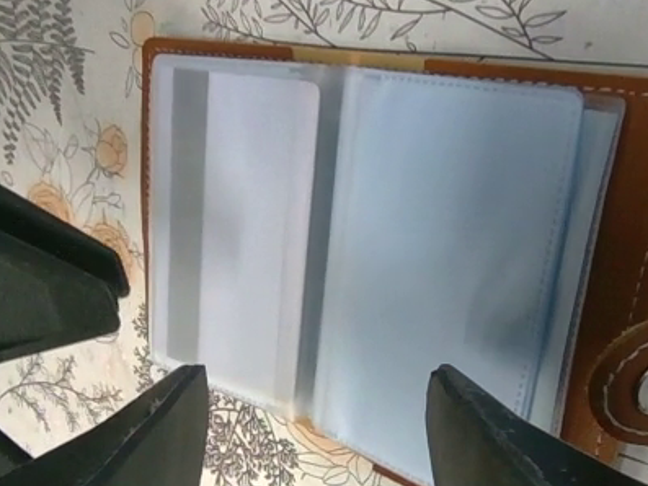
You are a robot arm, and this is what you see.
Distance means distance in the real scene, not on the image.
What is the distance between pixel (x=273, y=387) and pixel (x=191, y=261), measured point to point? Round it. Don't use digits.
five centimetres

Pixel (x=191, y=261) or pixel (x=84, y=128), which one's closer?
pixel (x=191, y=261)

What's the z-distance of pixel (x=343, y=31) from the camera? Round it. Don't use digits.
eighteen centimetres

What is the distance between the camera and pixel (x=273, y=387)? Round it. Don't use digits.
twenty centimetres

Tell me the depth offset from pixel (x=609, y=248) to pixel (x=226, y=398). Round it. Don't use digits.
nine centimetres

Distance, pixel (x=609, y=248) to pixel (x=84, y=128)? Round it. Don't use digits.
nineteen centimetres

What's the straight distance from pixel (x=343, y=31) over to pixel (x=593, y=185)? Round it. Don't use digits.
eight centimetres

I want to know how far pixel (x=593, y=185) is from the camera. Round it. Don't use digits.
thirteen centimetres

